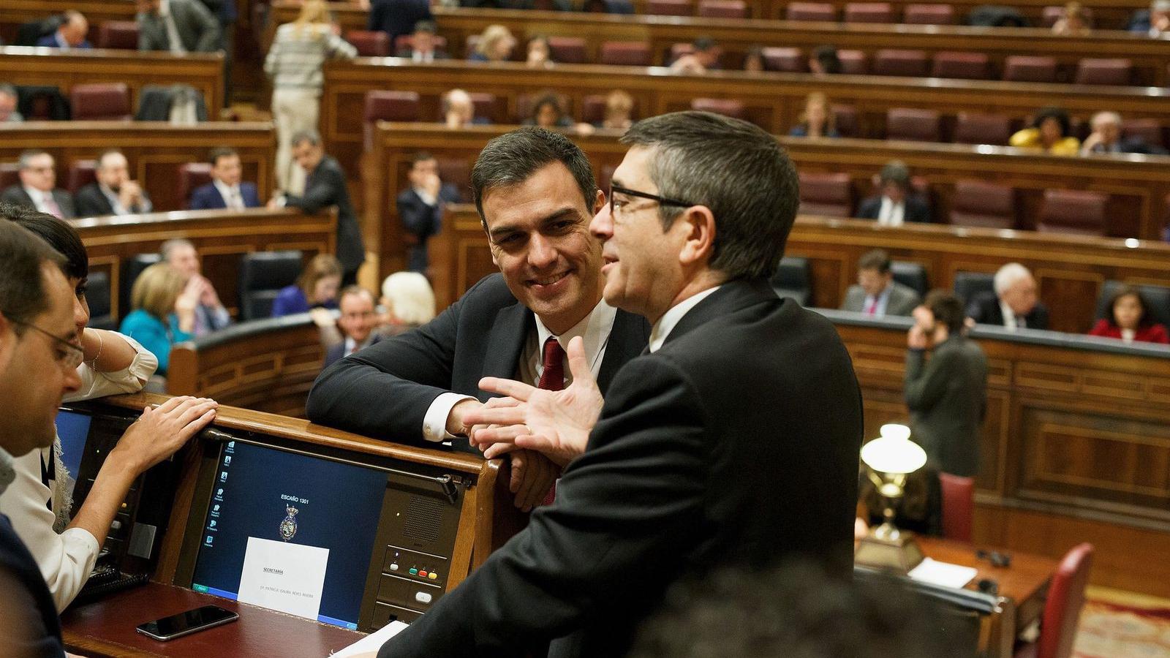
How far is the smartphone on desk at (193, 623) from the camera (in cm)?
164.0
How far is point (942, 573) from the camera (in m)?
4.180
